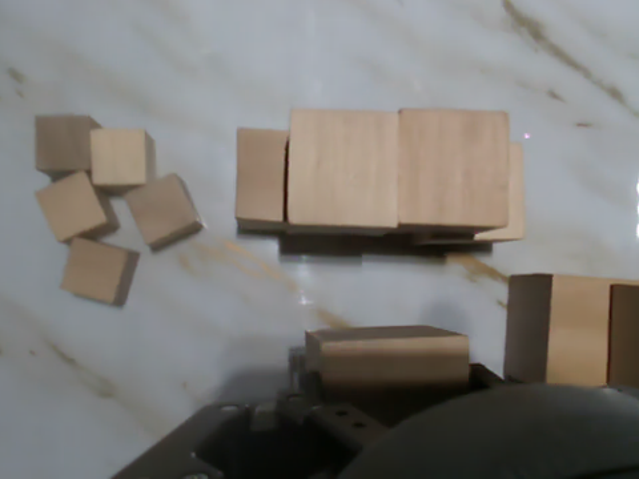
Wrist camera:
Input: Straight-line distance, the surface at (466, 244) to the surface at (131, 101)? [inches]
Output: about 8.5 inches
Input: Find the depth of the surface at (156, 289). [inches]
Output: about 13.7 inches
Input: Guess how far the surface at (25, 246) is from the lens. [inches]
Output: about 13.5 inches
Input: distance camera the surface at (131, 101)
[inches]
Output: about 13.8 inches
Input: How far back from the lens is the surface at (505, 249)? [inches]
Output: about 14.4 inches
